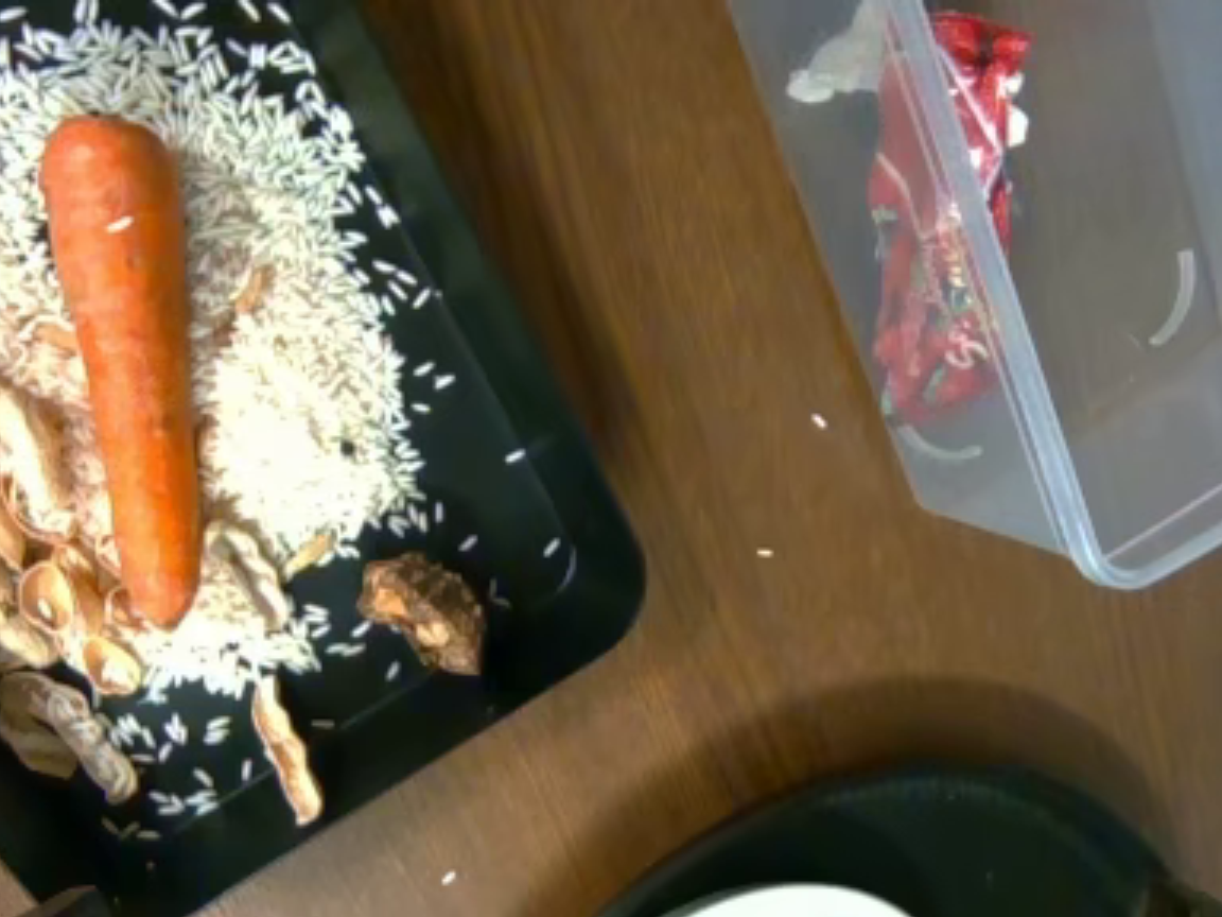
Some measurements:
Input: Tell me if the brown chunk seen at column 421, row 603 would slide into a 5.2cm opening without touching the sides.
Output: yes
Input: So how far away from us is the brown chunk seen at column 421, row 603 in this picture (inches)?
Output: Looks like 12.1in.
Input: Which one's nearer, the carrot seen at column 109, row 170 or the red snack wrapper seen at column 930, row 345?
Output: The carrot is closer.
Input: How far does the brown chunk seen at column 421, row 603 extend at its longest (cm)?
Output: Probably 4.2cm.
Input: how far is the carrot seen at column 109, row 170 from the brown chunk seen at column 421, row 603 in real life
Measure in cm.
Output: Estimated: 13.7cm.
